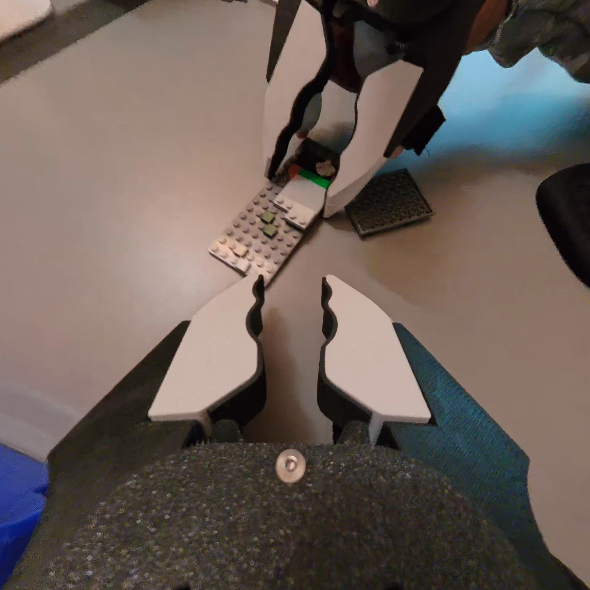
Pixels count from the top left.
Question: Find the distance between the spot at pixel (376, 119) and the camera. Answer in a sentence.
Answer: The spot at pixel (376, 119) has a depth from the camera of 14.0 centimetres.

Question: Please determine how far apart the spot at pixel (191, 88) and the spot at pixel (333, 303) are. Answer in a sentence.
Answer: The Euclidean distance from the spot at pixel (191, 88) to the spot at pixel (333, 303) measures 25.4 centimetres.

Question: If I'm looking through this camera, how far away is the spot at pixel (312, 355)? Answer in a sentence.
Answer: The depth of the spot at pixel (312, 355) is 15.5 centimetres.

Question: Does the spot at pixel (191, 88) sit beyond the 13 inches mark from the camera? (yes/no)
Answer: No

